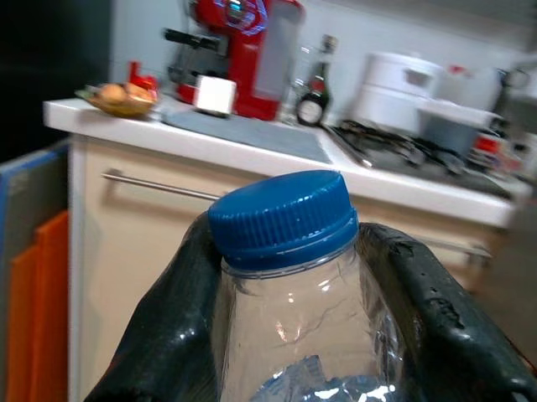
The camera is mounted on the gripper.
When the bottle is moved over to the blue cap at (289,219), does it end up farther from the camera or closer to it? closer
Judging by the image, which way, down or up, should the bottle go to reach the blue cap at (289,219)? down
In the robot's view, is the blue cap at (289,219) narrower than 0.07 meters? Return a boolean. true
